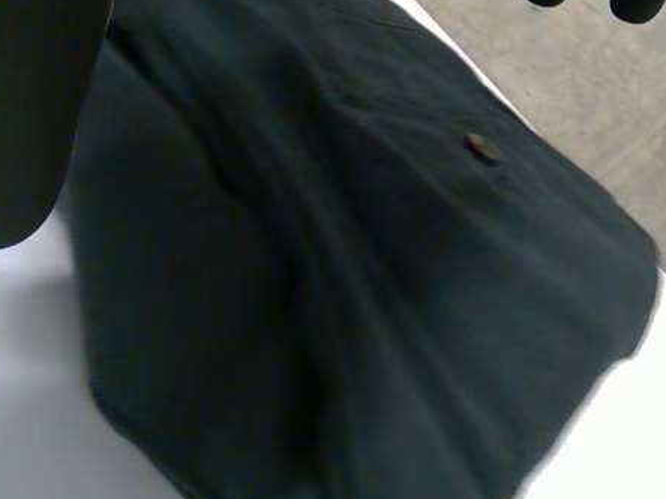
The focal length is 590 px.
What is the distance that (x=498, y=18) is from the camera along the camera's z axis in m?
0.735

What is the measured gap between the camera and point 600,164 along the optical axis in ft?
2.167

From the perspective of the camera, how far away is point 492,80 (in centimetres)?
74.4

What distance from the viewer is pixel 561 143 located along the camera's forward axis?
0.688m

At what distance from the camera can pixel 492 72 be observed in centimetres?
74.4

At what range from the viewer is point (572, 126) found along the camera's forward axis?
68.0cm

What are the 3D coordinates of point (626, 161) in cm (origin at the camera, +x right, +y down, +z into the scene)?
(33.0, -9.9, 64.2)

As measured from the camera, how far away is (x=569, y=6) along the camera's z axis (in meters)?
0.676

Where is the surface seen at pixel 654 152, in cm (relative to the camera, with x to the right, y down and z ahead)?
(35.3, -10.6, 62.3)

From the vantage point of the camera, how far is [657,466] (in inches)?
10.85

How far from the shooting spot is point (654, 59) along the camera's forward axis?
0.618 metres

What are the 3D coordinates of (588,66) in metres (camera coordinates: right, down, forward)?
(0.301, -0.215, 0.665)
